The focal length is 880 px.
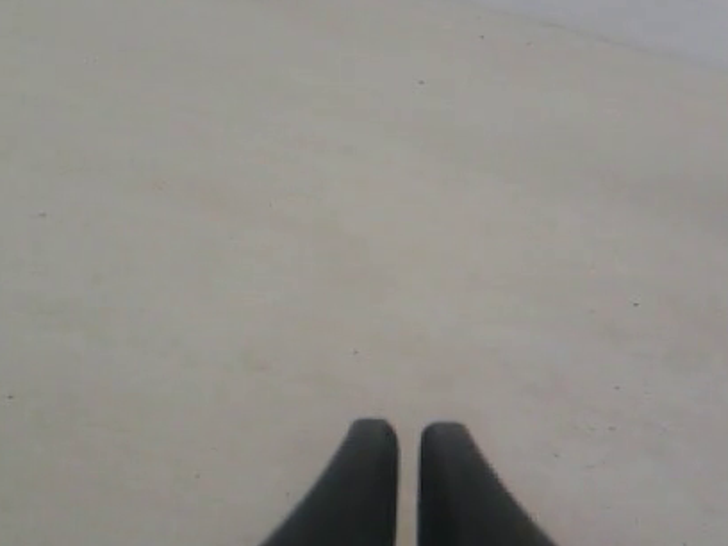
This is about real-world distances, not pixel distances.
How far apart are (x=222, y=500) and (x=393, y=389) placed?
3.30 inches

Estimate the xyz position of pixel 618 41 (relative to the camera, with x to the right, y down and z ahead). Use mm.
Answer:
(196, -178, 668)

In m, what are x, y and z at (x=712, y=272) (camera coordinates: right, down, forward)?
(0.186, 0.000, 0.460)

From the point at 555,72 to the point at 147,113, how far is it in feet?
0.955

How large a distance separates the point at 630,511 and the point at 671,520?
0.054 feet

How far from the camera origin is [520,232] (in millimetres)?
449

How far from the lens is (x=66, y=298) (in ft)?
1.141

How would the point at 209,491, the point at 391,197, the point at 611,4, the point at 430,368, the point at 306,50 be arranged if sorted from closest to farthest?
the point at 209,491, the point at 430,368, the point at 391,197, the point at 306,50, the point at 611,4

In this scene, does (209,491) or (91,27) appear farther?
(91,27)

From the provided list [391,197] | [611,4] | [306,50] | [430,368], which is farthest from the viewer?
[611,4]

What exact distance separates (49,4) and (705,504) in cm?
43.1

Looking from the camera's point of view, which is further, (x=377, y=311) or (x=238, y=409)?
(x=377, y=311)

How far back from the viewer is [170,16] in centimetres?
53.5

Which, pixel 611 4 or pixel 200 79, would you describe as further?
pixel 611 4

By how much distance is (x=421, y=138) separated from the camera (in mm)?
496

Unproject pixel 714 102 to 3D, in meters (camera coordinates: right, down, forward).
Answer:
(0.254, -0.124, 0.625)

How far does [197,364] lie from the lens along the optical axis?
0.336m

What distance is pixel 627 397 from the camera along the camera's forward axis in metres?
0.374

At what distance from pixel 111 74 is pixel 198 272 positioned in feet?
0.513

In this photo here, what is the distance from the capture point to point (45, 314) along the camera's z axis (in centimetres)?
33.9

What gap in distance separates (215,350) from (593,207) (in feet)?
0.791

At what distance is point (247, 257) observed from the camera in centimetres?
38.8

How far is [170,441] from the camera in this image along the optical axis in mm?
308
